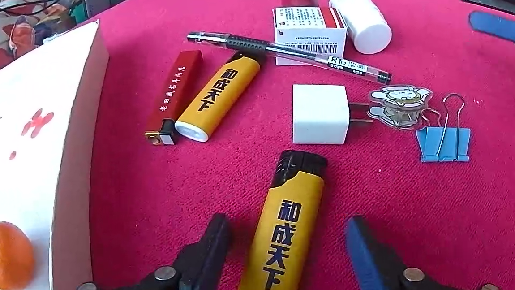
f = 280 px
**Were the wrist camera rolled upside down about its lens axis, would the white charger show up to the right or left of the keychain charm?
(A) left
(B) right**
(B)

**Swiping on a touchscreen showing this image from the white charger straight over to the keychain charm, would the swipe go right or left?
(A) right
(B) left**
(A)

